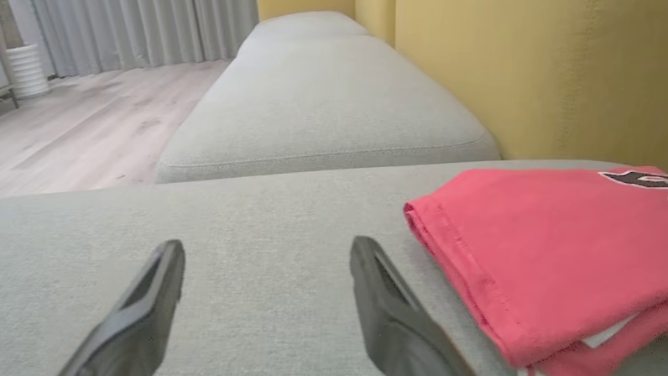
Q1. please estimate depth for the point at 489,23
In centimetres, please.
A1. The depth is 74.2 centimetres.

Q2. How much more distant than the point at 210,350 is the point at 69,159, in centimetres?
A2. It's 140.4 centimetres deeper.

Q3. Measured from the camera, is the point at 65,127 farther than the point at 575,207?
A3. yes

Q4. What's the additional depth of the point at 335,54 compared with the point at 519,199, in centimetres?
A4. Approximately 85.9 centimetres.

